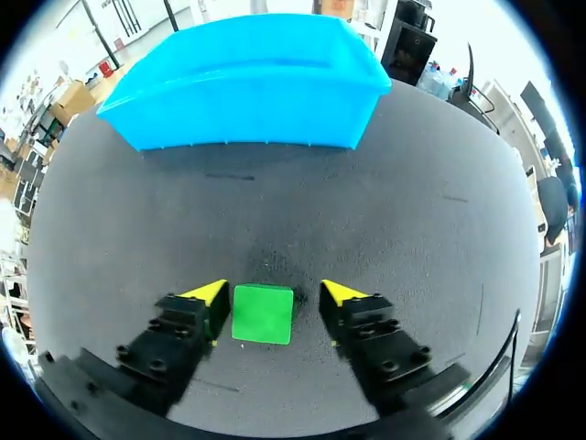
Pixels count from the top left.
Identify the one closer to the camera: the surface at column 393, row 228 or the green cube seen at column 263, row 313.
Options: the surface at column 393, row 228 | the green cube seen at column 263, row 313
the green cube seen at column 263, row 313
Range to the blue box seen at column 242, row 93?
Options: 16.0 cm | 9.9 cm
9.9 cm
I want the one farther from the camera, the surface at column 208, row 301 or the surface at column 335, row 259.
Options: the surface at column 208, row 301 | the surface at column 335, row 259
the surface at column 335, row 259
